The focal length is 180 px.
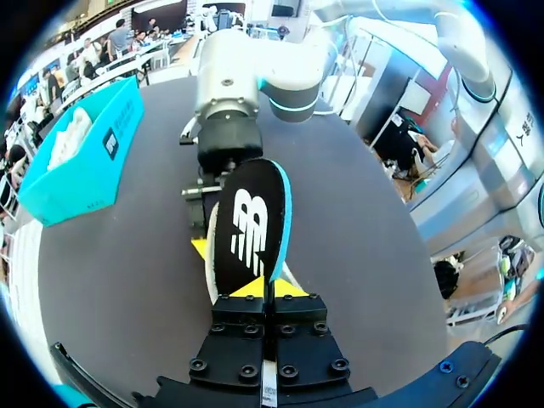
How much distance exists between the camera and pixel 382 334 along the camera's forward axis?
0.686 feet

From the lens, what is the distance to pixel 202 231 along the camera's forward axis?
0.21m

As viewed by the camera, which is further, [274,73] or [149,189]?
[149,189]

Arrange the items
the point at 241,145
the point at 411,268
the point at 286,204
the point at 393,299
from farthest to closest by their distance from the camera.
the point at 411,268, the point at 393,299, the point at 241,145, the point at 286,204

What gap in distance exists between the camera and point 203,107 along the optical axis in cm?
19.5

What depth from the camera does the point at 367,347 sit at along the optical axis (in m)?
0.20

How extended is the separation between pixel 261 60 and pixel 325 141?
27.8cm

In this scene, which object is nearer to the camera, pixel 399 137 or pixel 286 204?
pixel 286 204

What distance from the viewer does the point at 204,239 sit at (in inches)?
8.13

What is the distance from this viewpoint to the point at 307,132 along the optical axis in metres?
0.44

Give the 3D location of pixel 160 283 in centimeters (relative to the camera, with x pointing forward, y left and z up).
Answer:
(21.0, 16.0, -11.0)

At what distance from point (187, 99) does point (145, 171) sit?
32.0cm

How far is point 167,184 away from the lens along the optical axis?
0.970 ft

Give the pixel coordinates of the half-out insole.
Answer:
[251, 230]

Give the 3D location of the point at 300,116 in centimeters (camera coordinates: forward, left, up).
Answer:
(31.9, -5.9, 18.2)

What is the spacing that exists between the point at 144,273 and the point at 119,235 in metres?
0.09

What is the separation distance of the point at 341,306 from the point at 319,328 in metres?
0.22

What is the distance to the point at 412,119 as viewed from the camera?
139.1 centimetres
